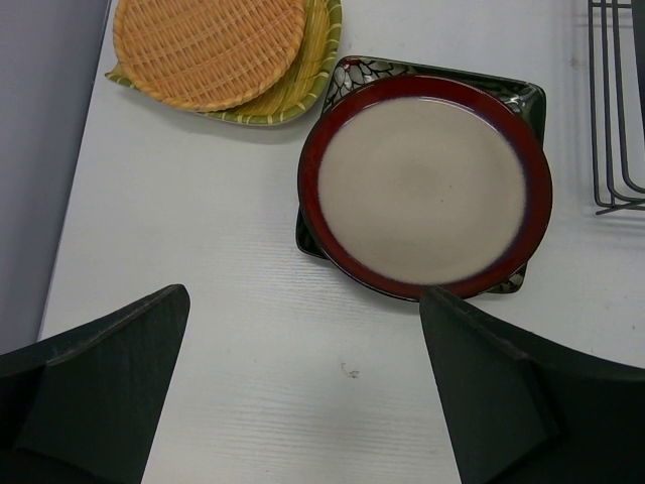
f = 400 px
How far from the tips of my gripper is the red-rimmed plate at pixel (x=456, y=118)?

roughly 26 centimetres

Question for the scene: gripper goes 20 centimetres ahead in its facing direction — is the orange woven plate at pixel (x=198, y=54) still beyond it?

yep

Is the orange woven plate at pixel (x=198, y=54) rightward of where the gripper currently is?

nope

